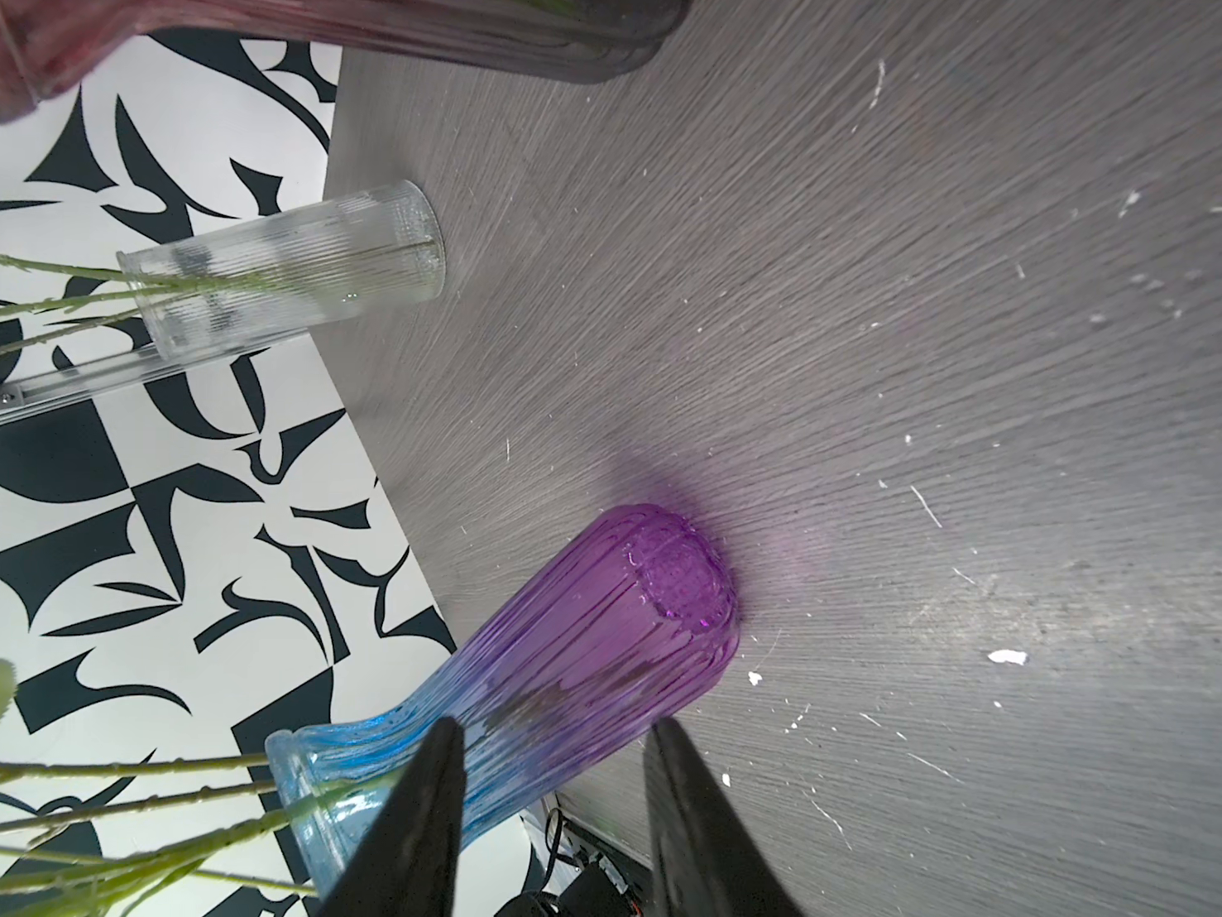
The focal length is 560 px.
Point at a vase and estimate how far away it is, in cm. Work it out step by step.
Pixel: (596, 694)
Edges: (298, 841), (721, 558)
Size in the image = √((721 − 298)² + (841 − 558)²) = 509 px
Actual size ≈ 21.7 cm
Distance = focal length × actual size ÷ size in the image = 560 × 21.7 ÷ 509 = 23.9 cm
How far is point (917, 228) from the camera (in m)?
0.178
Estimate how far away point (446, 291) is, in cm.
45.7
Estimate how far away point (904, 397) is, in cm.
19.9
